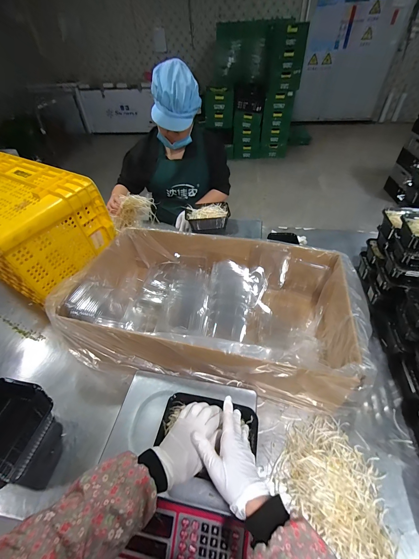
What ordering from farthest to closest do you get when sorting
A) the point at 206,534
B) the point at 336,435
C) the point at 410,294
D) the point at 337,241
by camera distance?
the point at 337,241 → the point at 410,294 → the point at 336,435 → the point at 206,534

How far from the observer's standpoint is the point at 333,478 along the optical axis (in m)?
0.513

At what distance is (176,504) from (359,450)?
41.8 cm

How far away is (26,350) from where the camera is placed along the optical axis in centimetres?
77.1

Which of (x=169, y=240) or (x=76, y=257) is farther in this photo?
(x=169, y=240)

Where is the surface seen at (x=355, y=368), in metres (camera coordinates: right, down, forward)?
(0.288, 0.175, 0.490)

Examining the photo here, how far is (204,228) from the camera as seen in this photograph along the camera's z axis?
1.002 meters

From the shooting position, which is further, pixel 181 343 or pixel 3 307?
pixel 3 307

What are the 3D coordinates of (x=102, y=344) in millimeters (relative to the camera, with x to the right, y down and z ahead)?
(-264, 160, 612)

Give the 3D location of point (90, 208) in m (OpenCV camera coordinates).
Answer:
(-0.365, -0.218, 0.764)

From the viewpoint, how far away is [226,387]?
56.4cm

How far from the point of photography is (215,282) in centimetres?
81.3

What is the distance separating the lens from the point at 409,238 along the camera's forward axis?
26.36 inches

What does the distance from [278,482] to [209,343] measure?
0.326 meters

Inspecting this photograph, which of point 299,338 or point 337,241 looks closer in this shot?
point 299,338

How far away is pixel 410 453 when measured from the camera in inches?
22.27

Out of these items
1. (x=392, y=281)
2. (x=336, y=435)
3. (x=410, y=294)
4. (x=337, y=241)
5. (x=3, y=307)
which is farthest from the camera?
(x=337, y=241)

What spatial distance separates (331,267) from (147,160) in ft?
3.069

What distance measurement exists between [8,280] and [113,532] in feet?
2.656

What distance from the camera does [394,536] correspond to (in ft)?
1.541

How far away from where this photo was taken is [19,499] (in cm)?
53.6

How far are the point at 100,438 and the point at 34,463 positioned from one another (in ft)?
0.473

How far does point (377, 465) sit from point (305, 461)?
16.3 cm
